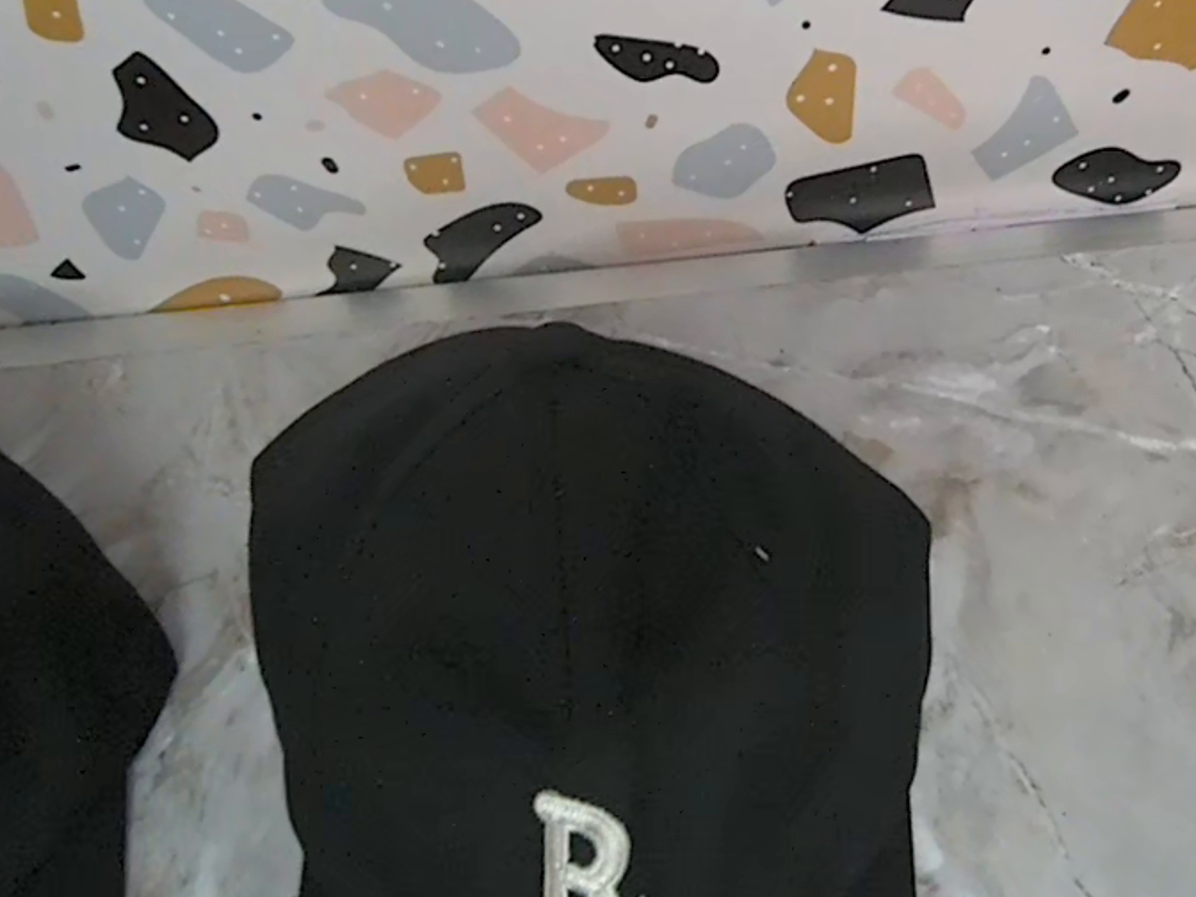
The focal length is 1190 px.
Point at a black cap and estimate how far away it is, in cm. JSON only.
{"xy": [584, 579], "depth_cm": 27.4}
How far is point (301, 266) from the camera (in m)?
0.46
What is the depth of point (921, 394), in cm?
41.0
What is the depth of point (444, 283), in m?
0.47
